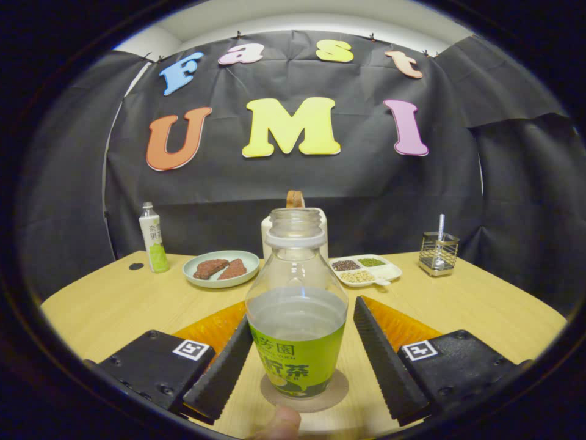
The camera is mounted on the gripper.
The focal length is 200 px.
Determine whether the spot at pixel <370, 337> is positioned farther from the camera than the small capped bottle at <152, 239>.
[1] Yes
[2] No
2

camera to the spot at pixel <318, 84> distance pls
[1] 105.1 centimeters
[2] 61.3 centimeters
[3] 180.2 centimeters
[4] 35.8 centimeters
2

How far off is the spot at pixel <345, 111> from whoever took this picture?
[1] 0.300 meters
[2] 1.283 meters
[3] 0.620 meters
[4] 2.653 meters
3

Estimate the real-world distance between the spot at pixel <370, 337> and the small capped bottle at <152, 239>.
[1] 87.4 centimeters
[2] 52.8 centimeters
2

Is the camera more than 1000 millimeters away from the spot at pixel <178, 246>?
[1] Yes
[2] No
2

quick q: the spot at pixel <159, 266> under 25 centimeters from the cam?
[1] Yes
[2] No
2

